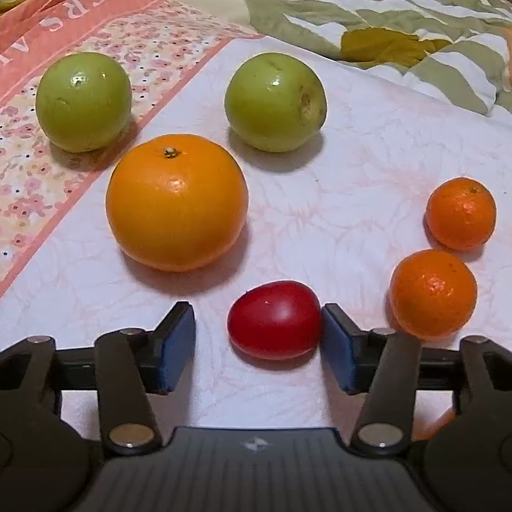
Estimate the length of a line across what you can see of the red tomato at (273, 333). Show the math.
Physical span ≈ 3.0 cm
Edges: (273, 282), (273, 362)
Span in the image = 362 − 282 = 80 px
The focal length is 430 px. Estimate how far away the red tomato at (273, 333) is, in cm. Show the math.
Depth = focal length × physical span ÷ span in the image = 430 × 3.0 ÷ 80 = 16.1 cm
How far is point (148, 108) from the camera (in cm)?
24.9
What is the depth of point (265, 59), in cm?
20.7
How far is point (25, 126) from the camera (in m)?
0.235
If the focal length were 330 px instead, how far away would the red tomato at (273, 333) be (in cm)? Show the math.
Depth = focal length × physical span ÷ span in the image = 330 × 3.0 ÷ 80 = 12.4 cm
